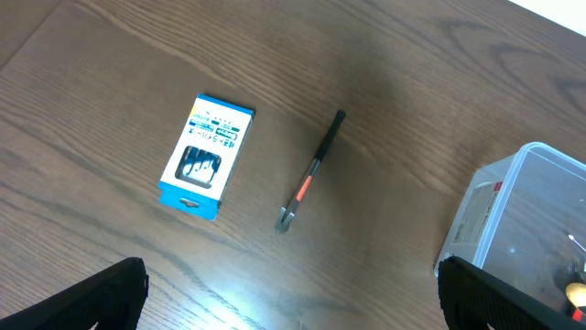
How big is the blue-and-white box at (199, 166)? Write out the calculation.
Actual size ≈ 14.9 cm
Edges: (183, 210), (225, 102)
Apparent size = √((225 − 183)² + (210 − 102)²) = 116 px
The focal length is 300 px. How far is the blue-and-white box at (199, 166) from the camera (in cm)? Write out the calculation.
Depth = focal length × actual size / apparent size = 300 × 14.9 / 116 = 38.5 cm
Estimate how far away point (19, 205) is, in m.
0.372
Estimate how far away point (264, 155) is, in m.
0.403
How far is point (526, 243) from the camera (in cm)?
39.5
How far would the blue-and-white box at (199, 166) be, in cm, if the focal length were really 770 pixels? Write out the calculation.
Depth = focal length × actual size / apparent size = 770 × 14.9 / 116 = 98.9 cm
